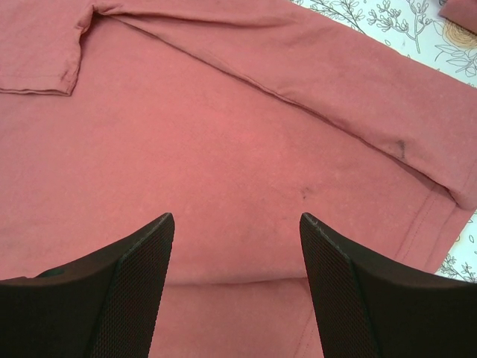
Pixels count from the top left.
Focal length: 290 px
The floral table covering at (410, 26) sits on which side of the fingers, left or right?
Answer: right
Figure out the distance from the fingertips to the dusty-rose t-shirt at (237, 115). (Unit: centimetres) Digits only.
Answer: 14
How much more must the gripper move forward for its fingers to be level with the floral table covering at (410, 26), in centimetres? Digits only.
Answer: 20
